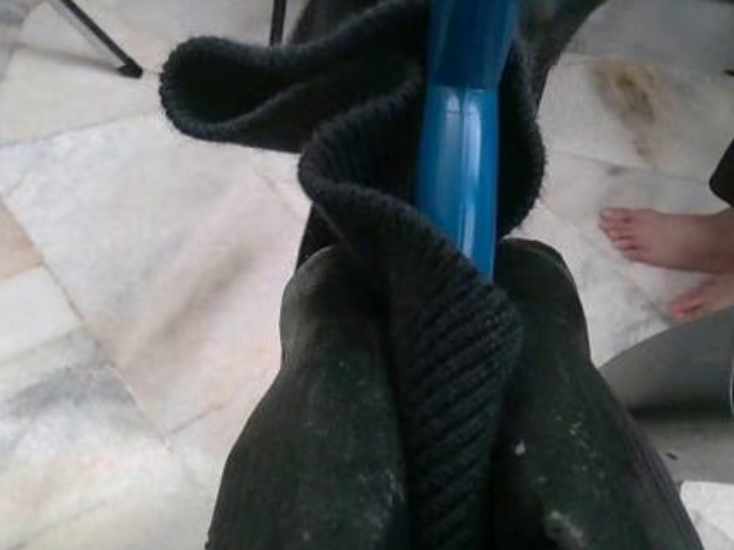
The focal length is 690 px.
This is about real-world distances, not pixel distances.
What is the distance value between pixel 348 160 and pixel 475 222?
0.018m

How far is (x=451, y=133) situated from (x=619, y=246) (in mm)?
992

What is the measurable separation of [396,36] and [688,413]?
0.325 metres

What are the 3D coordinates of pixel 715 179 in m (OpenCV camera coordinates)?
(0.485, -0.133, 0.951)

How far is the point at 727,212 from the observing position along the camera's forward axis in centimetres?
96.5

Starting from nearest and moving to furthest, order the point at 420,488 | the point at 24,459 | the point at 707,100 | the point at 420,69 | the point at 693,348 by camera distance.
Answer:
the point at 420,488
the point at 420,69
the point at 693,348
the point at 24,459
the point at 707,100

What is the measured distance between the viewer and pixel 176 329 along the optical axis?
34.24 inches

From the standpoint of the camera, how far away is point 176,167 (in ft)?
3.289

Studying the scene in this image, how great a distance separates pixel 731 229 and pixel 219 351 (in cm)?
71.6

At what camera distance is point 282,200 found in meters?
0.995

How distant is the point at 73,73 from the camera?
3.540 feet

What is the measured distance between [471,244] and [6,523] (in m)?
0.814

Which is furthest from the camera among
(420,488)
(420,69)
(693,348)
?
(693,348)

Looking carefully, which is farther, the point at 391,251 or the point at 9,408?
the point at 9,408

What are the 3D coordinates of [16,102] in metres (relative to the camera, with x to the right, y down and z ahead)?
(-0.536, -0.264, 1.035)

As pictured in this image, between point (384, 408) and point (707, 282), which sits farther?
point (707, 282)

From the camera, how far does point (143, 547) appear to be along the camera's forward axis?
2.437 ft

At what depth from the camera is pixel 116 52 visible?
41.57 inches

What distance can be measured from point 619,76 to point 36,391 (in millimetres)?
1038

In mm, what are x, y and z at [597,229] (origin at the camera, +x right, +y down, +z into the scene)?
(342, -67, 1020)

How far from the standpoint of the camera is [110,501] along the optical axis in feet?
2.480

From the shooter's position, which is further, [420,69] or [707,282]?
[707,282]

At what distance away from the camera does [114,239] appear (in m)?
0.929
